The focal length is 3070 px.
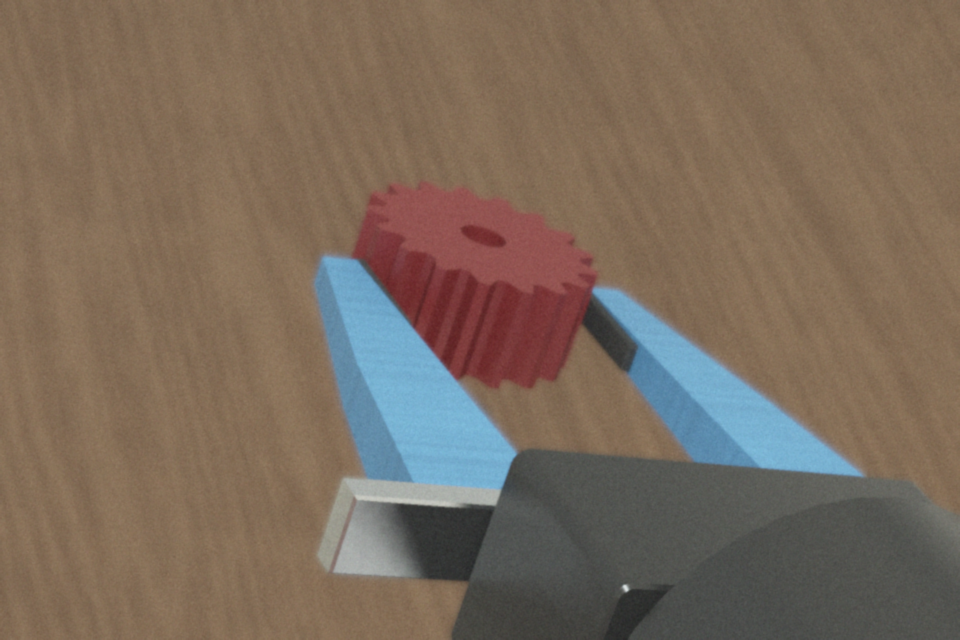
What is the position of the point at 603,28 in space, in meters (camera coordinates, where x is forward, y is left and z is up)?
(2.647, -0.107, 0.251)

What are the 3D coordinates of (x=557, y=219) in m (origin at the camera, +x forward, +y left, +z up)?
(2.409, -0.061, 0.079)

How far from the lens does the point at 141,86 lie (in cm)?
243.2

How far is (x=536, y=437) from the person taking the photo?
2.19 meters

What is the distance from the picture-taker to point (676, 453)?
2211 millimetres

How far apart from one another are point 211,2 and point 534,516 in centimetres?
213.0

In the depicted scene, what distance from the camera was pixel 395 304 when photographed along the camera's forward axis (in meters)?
0.53

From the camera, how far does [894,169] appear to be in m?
2.57

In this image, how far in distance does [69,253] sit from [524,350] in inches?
68.03

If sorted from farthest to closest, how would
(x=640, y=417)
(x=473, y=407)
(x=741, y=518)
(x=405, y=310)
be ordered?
(x=640, y=417)
(x=405, y=310)
(x=473, y=407)
(x=741, y=518)

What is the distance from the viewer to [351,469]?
2.12 m

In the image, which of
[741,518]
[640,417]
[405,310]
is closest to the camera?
[741,518]

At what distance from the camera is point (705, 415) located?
52.7 cm

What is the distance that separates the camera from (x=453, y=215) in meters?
0.56

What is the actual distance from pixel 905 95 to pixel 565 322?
7.067 feet

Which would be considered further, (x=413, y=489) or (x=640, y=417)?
(x=640, y=417)

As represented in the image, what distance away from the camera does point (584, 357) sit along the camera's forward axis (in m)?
2.28

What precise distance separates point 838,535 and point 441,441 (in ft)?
0.26

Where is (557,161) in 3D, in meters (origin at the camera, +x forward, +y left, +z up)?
(2.472, -0.062, 0.128)

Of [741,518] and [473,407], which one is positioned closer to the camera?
[741,518]

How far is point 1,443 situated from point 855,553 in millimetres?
1689

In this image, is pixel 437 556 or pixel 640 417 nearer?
pixel 437 556

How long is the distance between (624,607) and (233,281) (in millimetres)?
1841
